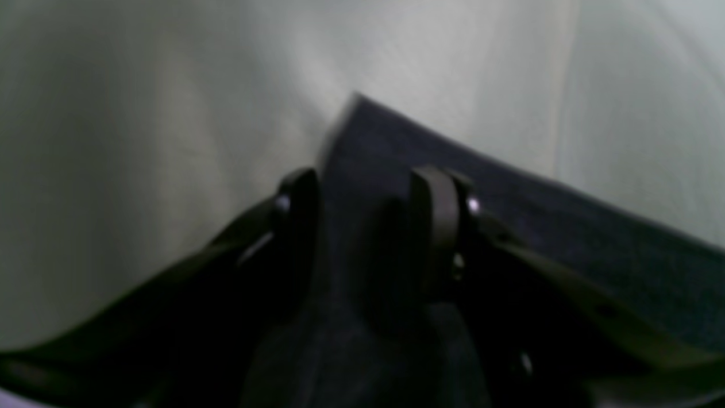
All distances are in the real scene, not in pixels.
1. Q: distance between point [11, 153] and point [195, 131]?
2.6 in
2. How far would I have to move to get from point [373, 387] to point [371, 22] in a straight line?
6.5 in
3. Estimate the distance that separates point [381, 200] and point [463, 120].
2.6 in
4. whats closer to the camera point [373, 387] or point [463, 120]
Point [373, 387]
5. So how much further back is point [371, 22] than point [11, 153], then?
1.7 in
6. Camera-to-point [381, 200] range?
4.8 in
